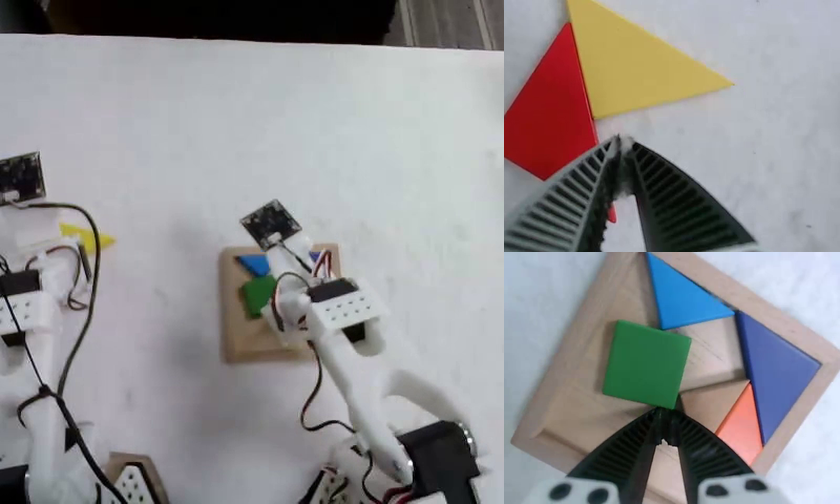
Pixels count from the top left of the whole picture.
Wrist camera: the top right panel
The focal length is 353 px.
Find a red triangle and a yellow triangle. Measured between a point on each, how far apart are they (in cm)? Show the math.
Red triangle: pixel (547, 117), depth ≈ 15.9 cm
Yellow triangle: pixel (637, 66), depth ≈ 15.7 cm
Offset across the image ≈ 4.7 cm
Depth offset = 15.9 - 15.7 = 0.2 cm
Distance = sqrt(offset across the image^2 + depth offset^2) = sqrt(4.7^2 + 0.2^2) = 4.7 cm
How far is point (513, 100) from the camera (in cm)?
16.1
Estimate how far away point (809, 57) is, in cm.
16.0
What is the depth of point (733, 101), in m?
0.159
